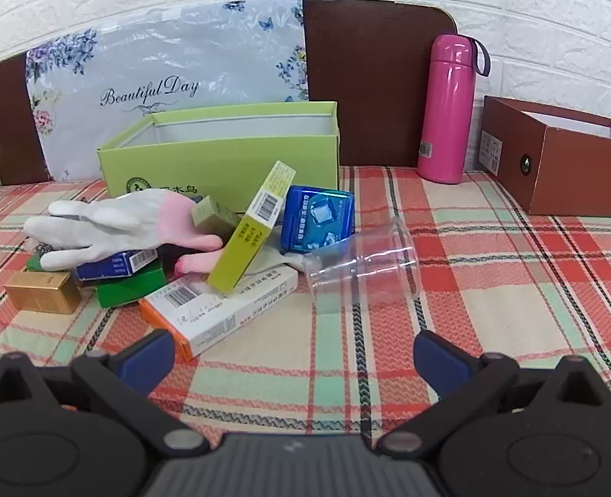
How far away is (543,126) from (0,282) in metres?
0.639

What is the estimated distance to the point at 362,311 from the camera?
29.5 centimetres

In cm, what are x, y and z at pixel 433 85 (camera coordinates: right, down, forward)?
(16.8, -21.1, 43.5)

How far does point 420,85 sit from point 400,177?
0.141 metres

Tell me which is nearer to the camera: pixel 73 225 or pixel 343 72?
pixel 73 225

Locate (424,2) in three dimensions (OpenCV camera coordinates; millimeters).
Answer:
(173, -349, 431)

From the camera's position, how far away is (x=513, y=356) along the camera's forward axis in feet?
0.789

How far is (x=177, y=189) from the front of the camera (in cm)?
40.8

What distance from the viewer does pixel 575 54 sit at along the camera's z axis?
1.426 feet

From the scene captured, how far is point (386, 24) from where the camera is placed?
43.7cm

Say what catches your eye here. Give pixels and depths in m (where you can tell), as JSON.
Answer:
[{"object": "open light green box", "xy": [220, 151], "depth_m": 0.377}, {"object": "pink bottle", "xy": [447, 109], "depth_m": 0.432}, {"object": "clear plastic cup", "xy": [364, 264]}, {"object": "yellow-green box", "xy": [252, 235], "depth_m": 0.244}, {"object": "blue box", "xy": [317, 217], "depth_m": 0.316}, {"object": "brown box", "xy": [593, 166], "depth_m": 0.349}]

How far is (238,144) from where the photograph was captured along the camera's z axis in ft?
1.217

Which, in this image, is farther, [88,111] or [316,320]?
[88,111]

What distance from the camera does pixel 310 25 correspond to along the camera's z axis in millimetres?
445

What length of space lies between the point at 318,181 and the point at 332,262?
0.129 meters

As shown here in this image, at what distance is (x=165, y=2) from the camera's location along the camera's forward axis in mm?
444

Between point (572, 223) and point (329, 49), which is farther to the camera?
point (329, 49)

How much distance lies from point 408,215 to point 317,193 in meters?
0.140
